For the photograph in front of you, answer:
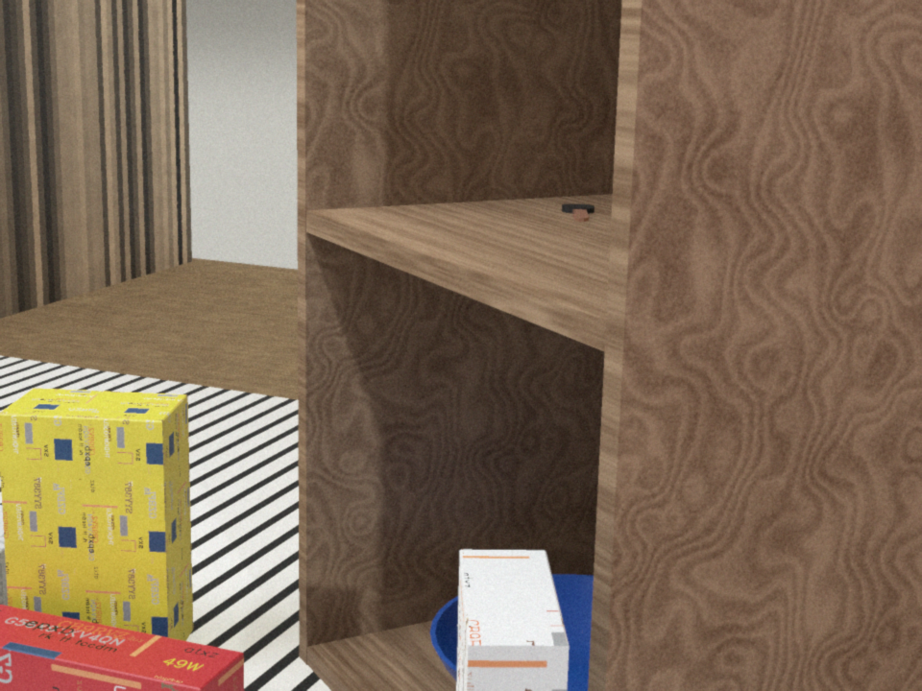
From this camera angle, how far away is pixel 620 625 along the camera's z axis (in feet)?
1.855

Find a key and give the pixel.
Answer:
[578, 211]

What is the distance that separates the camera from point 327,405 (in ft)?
2.743

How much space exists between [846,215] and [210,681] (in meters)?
0.418

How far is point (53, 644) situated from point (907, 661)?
46.0 centimetres

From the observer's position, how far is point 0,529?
3.152 ft

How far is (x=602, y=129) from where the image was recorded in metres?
0.885

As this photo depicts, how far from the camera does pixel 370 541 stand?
871 mm

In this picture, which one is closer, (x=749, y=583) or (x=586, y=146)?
(x=749, y=583)

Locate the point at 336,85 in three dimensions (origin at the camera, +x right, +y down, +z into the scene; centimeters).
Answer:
(-7.0, -14.6, 79.4)

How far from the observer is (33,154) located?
15.619ft

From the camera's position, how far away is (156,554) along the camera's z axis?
2.754ft

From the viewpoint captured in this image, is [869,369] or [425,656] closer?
[869,369]

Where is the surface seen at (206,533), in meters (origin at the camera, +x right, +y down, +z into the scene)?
(-0.194, 0.143, 1.076)

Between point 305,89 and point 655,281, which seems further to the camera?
point 305,89

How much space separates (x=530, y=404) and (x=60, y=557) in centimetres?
30.3

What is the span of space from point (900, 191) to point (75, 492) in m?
0.502

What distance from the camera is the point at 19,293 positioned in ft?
15.668
